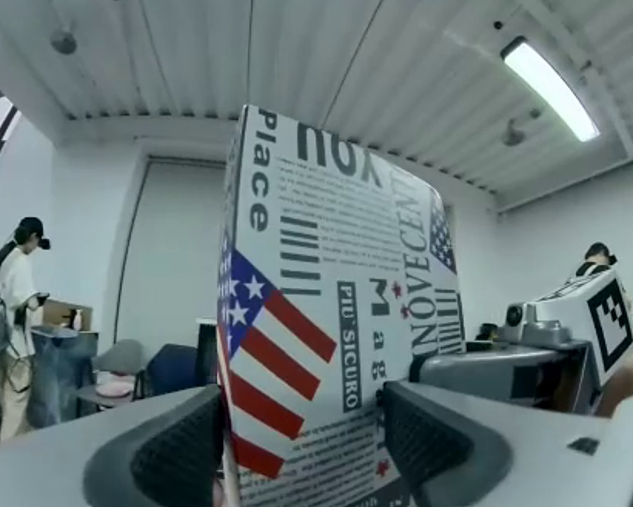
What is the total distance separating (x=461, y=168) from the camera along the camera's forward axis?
2.393 metres

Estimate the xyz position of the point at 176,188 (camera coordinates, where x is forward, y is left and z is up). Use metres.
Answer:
(2.019, 1.359, 0.656)

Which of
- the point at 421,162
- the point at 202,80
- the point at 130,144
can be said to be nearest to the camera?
the point at 202,80

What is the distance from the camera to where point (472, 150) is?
2.062 metres

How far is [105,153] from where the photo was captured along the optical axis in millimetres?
1689

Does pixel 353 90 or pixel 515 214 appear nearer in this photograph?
pixel 353 90

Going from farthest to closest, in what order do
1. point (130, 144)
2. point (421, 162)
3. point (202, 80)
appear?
point (421, 162) > point (130, 144) > point (202, 80)

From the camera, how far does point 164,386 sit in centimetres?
122.8

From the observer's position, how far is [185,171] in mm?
2076

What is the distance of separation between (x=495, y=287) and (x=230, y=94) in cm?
355.9

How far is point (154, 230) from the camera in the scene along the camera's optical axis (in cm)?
189.0

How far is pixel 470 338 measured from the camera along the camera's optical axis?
2347 millimetres

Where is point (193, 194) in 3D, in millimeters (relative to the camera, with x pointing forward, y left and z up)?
(2049, 1182, 584)

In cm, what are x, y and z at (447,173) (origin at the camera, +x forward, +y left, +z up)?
(253.3, -156.0, 97.0)

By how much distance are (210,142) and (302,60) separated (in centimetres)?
109.2

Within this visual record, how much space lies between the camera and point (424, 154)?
2.288 m

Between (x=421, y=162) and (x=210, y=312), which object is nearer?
(x=210, y=312)

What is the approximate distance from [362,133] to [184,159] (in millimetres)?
1779

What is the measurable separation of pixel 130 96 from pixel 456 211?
3594 millimetres

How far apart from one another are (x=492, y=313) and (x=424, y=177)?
6.078 feet

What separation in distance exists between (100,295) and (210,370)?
1259 mm

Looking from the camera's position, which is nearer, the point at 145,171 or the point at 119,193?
the point at 119,193

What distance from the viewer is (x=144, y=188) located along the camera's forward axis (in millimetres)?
1933
